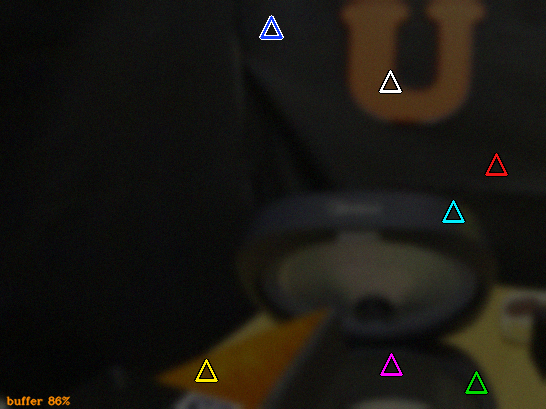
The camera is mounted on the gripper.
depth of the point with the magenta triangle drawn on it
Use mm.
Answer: Its depth is about 426 millimeters.
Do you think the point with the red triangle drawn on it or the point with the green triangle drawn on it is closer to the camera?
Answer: The point with the green triangle drawn on it is nearer the lens.
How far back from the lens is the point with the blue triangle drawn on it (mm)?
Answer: Maybe 908 millimeters.
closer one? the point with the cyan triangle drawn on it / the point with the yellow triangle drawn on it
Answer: The point with the yellow triangle drawn on it.
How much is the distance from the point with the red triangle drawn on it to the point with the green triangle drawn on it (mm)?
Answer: Around 569 millimeters, point to point.
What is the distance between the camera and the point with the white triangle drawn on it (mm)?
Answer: I'd say 808 millimeters.
